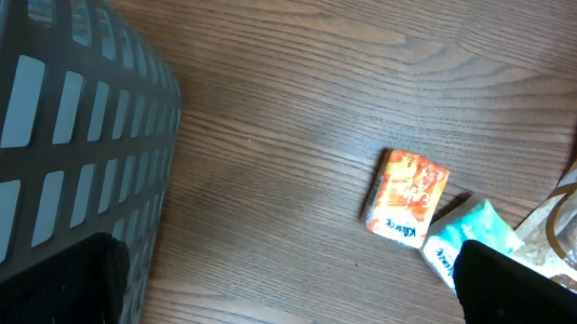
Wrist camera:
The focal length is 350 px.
the orange pack located at (412, 178) approach depth from the jaw tips = 185mm
tool tip to the black slotted basket located at (62, 133) along axis = 44mm
lateral gap from the fingertips to the black slotted basket located at (62, 133) = Left 82mm
